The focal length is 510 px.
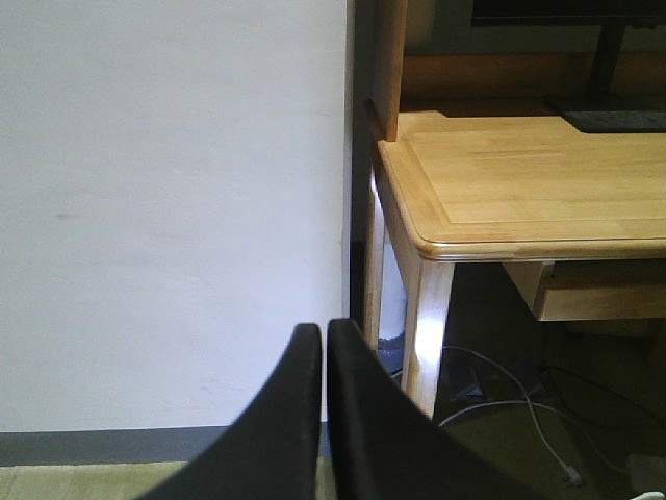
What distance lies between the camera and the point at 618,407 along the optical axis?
1.273m

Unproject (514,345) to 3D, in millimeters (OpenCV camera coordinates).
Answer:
(539, 326, 1459)

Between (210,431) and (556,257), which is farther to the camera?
(210,431)

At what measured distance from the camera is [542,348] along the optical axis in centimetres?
144.4

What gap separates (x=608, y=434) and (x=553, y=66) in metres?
0.849

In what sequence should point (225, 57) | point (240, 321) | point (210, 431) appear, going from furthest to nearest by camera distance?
point (210, 431) > point (240, 321) > point (225, 57)

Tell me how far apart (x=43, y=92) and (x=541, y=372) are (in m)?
1.292

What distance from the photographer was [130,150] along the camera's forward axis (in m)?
0.783

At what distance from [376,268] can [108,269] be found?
51.6 cm

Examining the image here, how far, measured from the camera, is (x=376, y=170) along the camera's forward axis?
81.7 centimetres

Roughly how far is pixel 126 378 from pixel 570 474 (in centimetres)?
94.8

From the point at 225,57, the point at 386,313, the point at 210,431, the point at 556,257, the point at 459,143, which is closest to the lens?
the point at 556,257

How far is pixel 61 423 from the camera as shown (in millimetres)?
970

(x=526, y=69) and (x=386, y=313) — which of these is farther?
(x=386, y=313)

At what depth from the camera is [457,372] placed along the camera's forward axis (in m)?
1.369

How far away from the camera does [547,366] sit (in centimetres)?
138.8

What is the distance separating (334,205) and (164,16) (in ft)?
1.201

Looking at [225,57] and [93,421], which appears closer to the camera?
[225,57]

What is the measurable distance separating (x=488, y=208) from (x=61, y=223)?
0.661 meters

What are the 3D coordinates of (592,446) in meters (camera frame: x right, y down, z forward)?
(0.611, 0.491, 1.180)

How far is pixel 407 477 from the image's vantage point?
6.2 cm

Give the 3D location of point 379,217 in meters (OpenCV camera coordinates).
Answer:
(0.108, -0.022, 0.974)

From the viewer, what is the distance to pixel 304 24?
2.293 feet
